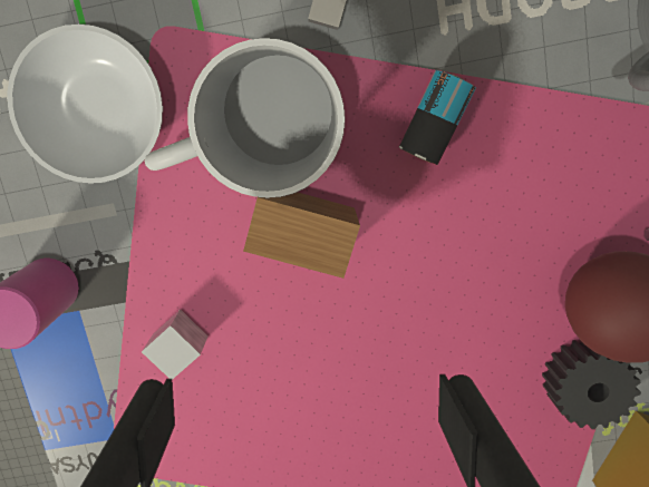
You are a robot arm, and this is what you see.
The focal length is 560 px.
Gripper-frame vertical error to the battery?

0.068 meters up

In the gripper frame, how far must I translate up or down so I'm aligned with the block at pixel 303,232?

0.003 meters up

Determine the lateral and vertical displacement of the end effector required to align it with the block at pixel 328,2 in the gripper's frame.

0.014 meters right, 0.132 meters up

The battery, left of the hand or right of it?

right

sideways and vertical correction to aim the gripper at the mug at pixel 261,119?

0.026 meters left, 0.066 meters up

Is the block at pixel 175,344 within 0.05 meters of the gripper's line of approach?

no

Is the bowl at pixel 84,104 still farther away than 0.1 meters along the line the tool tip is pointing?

yes

